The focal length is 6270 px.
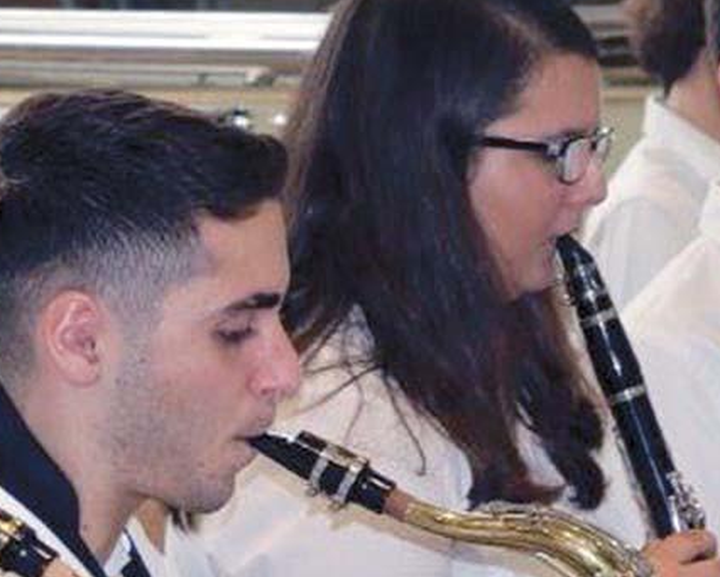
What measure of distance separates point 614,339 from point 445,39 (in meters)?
0.36

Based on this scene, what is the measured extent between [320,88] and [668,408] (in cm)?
83

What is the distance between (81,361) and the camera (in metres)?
4.87

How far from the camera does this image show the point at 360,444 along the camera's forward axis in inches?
213

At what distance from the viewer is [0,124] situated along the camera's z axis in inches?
208

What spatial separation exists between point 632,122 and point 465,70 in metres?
4.40

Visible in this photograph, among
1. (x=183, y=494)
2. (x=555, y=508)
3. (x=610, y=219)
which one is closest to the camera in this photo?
(x=183, y=494)

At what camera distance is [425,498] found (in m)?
5.38

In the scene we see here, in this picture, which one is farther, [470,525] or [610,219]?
[610,219]

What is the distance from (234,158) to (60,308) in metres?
0.22

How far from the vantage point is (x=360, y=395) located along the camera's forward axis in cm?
550

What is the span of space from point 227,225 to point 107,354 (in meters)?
0.16

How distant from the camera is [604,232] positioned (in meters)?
8.42

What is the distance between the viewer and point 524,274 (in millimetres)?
5839

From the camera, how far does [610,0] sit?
42.9 feet

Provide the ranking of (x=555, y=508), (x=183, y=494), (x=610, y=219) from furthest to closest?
(x=610, y=219), (x=555, y=508), (x=183, y=494)

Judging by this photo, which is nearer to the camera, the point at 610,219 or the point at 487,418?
the point at 487,418

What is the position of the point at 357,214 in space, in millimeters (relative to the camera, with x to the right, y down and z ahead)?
(-2, -67, 5685)

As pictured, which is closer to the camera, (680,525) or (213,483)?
(213,483)

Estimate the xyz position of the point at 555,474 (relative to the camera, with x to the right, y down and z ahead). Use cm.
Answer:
(18, 17, 590)

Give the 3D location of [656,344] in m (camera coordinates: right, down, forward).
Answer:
(0.31, 0.06, 6.63)

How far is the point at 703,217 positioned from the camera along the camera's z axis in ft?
22.9

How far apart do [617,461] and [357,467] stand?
1386mm
